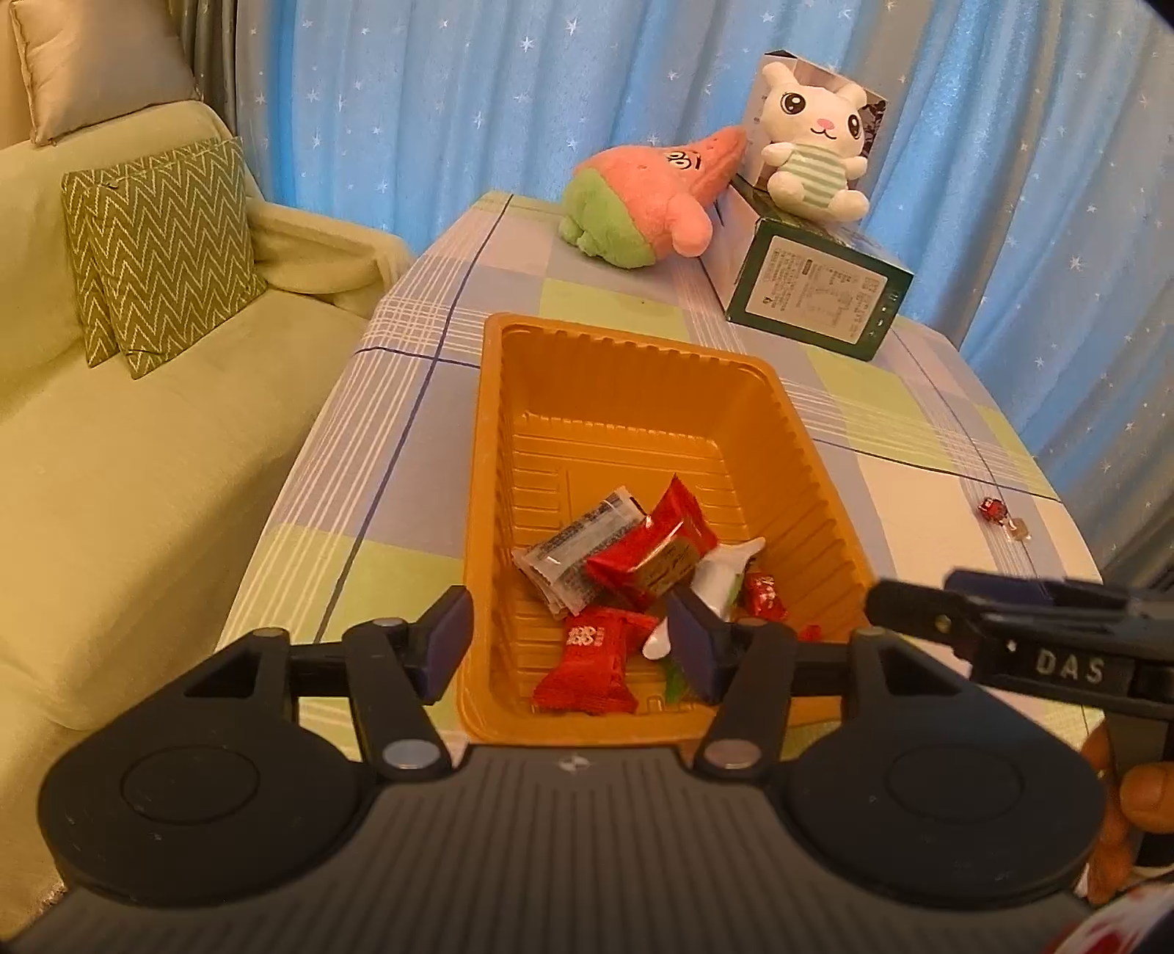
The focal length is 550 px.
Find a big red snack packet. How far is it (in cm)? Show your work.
Position in the image: (666, 544)
Edges: (613, 589), (699, 507)
Size in pixels = √((699 - 613)² + (589 - 507)²) = 119 px
True size ≈ 6.3 cm
Depth = focal length × true size / size in pixels = 550 × 6.3 / 119 = 29.1 cm
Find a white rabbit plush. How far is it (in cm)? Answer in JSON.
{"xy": [813, 127], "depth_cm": 45.6}
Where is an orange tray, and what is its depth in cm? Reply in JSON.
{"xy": [580, 412], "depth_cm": 39.2}
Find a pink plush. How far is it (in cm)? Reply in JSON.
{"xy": [633, 203], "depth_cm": 54.3}
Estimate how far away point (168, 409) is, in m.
0.735
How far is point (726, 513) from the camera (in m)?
0.366
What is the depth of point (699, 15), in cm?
63.9
